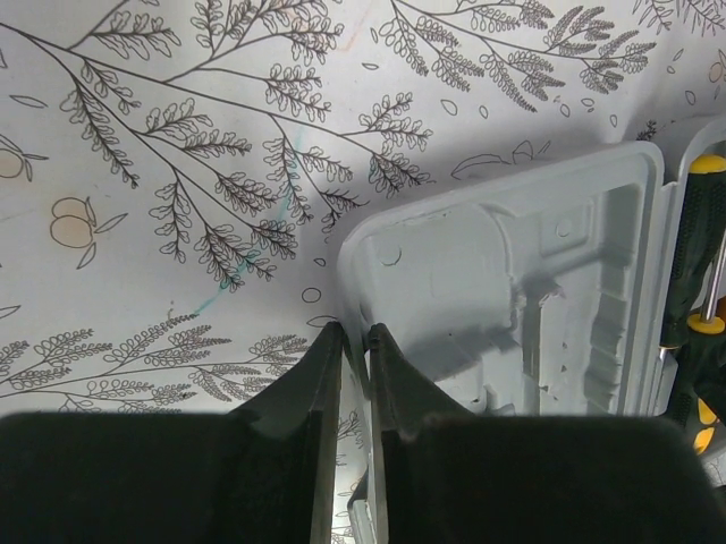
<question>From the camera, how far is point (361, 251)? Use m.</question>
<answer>0.143</answer>
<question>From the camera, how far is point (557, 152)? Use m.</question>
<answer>0.159</answer>
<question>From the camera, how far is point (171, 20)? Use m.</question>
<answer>0.104</answer>
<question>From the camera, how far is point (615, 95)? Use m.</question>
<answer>0.160</answer>
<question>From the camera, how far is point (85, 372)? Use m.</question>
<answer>0.127</answer>
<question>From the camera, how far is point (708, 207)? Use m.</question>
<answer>0.160</answer>
